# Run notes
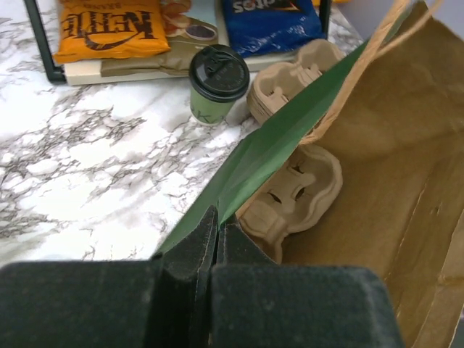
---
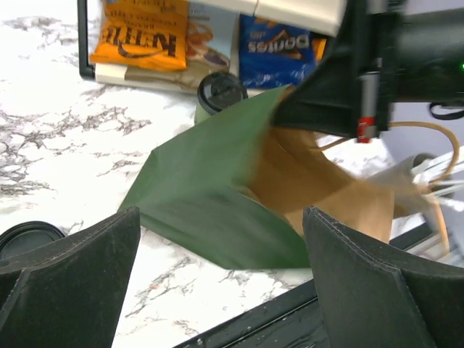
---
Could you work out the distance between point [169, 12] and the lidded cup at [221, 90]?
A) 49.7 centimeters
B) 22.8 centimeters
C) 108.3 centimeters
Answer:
B
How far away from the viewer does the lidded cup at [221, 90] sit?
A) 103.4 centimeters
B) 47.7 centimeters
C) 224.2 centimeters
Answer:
B
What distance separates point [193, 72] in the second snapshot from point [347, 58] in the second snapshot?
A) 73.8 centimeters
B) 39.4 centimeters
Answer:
B
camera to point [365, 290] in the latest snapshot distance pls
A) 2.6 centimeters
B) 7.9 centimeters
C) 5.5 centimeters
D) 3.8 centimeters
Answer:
B
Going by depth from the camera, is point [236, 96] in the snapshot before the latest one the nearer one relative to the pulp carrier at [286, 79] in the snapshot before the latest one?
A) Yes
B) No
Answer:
A
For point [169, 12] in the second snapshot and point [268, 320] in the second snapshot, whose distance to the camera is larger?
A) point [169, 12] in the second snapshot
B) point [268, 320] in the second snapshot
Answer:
A
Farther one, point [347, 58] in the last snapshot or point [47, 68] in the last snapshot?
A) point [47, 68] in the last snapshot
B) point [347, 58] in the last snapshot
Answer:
A
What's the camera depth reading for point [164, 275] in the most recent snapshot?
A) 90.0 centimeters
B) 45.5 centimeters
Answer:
B
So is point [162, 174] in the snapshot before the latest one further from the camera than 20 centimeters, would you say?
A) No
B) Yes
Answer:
B
